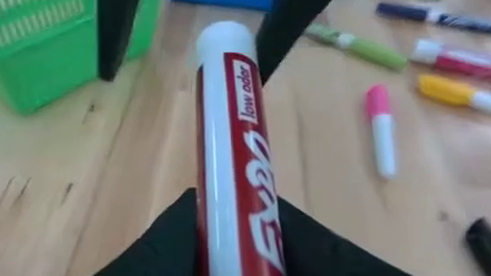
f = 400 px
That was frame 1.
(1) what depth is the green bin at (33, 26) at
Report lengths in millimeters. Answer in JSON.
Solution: {"estimate_mm": 324}
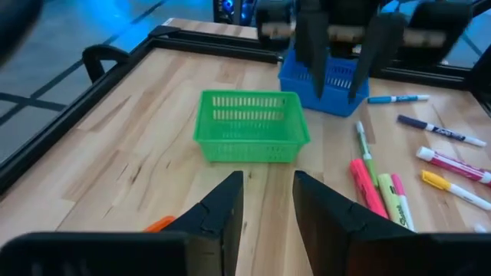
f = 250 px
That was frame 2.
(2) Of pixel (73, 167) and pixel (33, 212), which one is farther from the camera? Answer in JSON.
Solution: {"estimate": "pixel (73, 167)"}
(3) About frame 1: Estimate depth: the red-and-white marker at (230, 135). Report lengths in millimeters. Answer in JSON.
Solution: {"estimate_mm": 90}
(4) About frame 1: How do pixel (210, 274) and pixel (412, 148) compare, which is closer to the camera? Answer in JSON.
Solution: {"estimate": "pixel (210, 274)"}
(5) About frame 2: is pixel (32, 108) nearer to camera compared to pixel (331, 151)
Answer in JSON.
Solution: {"estimate": false}
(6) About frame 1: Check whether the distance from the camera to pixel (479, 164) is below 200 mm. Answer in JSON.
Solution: {"estimate": false}
